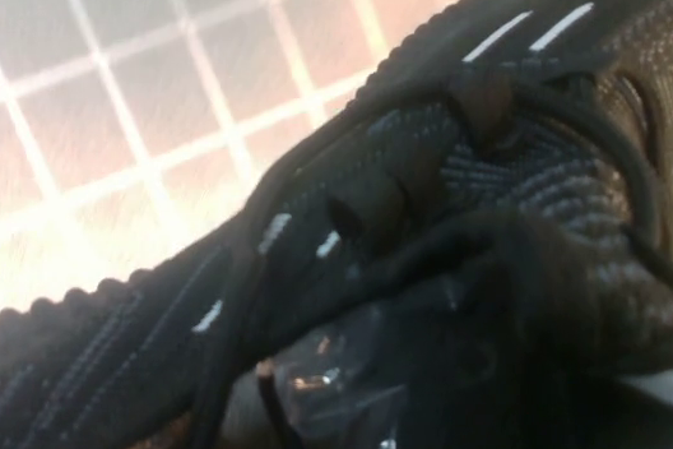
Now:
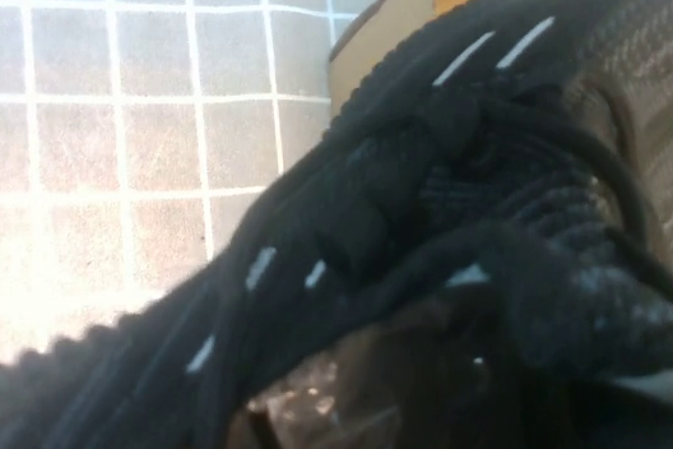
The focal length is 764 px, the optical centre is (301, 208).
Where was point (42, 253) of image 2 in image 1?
[292, 52]
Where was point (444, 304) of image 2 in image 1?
moved
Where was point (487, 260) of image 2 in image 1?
moved
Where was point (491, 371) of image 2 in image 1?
moved
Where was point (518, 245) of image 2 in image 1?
moved
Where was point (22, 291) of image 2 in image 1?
[289, 94]
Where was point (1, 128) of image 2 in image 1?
out of view
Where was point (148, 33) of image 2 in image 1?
out of view
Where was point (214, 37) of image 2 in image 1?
out of view
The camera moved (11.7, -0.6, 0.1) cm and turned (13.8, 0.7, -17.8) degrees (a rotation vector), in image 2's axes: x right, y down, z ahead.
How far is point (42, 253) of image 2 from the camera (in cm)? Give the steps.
In image 1: (292, 52)
Lens distortion: small
Corrected for the turn = (292, 52) rotated by (-13.8, -0.7, 17.8) degrees = (302, 238)
Disparity in x = 302 - 42 = 260 px
Pixels from centre = 302 - 301 = 1 px
Depth = (focal length * move right - pixels from centre * move ahead) / disparity = (764 * 11.7 - 1 * 0.1) / 260 = (8938.8 - 0.1) / 260 = 8938.7 / 260 = 34.4 cm
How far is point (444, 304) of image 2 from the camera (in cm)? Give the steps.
In image 1: it moved, so can't triangulate
Depth by eye ≈ 10.9 cm
